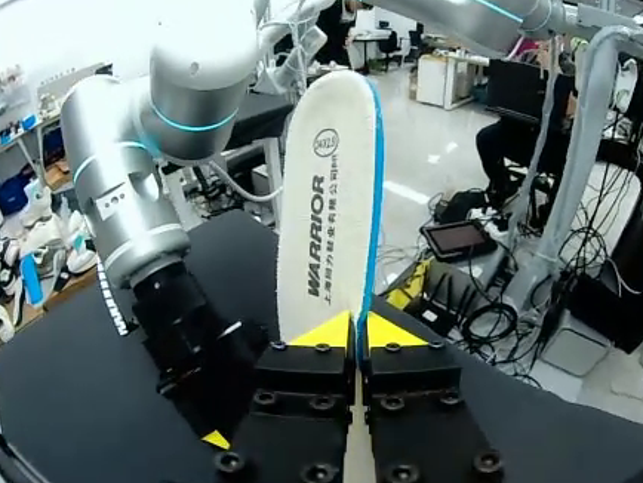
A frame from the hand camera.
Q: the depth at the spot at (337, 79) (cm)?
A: 12.1
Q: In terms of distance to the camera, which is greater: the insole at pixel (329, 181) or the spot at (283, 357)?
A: insole at pixel (329, 181)
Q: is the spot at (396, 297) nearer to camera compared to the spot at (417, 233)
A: yes
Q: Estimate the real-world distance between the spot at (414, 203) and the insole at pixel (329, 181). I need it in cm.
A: 197.1
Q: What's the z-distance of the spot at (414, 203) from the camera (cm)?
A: 198.6
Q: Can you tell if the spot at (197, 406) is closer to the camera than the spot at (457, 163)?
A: yes
